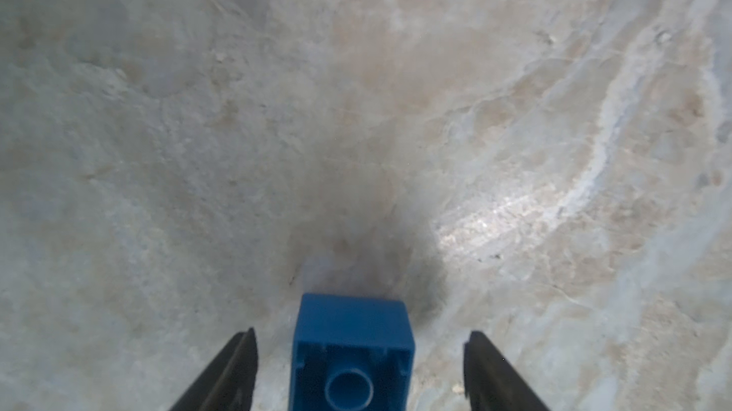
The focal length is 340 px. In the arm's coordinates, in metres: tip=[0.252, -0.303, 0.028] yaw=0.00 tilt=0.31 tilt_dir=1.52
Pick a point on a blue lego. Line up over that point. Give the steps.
Blue lego: at (352, 333)
Spot straight below the gripper: (356, 352)
Gap right in the picture ≈ -0.002 m
Gap up in the picture ≈ 0.008 m
Picture right, in the arm's axes = (cos(yaw), sin(yaw)) = (cos(0.00), sin(0.00)) = (1.000, 0.000)
Picture up, in the arm's axes = (-sin(yaw), cos(yaw)) = (0.000, 1.000)
Move = gap right × picture right + gap up × picture up = -0.002 × (1.000, 0.000) + 0.008 × (0.000, 1.000) = (-0.002, 0.008) m
Goal = tip + move = (0.252, -0.303) + (-0.002, 0.008) = (0.250, -0.295) m
Length of the move = √((-0.002)² + 0.008²) = 0.008 m
Lined up before the move (within 0.02 m)? 0.008 < 0.02, so yes
